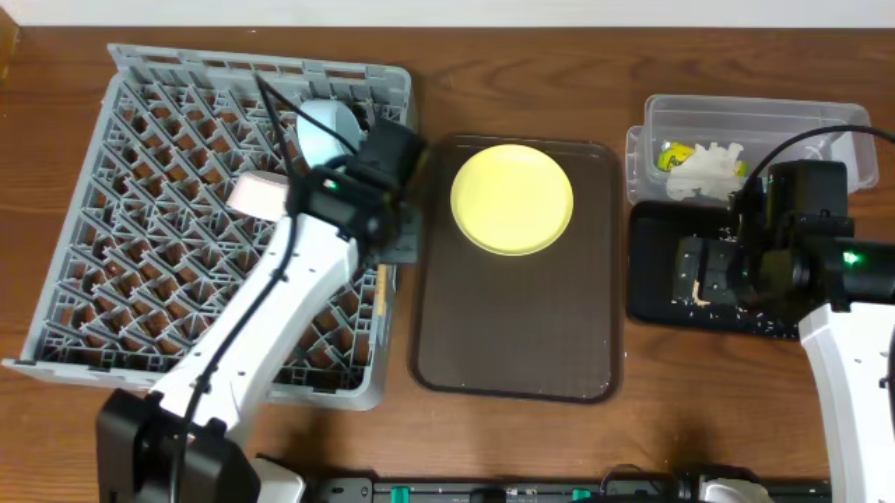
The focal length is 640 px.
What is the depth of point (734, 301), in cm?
65.2
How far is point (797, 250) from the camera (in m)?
0.49
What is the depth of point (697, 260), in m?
0.68
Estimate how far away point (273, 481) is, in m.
0.60
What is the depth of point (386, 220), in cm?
54.9
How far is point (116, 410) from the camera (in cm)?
40.7
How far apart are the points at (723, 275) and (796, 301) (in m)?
0.15
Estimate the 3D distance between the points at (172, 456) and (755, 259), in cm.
53.3
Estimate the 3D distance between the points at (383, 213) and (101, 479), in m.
0.28
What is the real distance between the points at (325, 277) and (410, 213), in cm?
22.2
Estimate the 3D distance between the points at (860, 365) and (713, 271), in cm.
22.0
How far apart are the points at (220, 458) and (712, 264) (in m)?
0.50
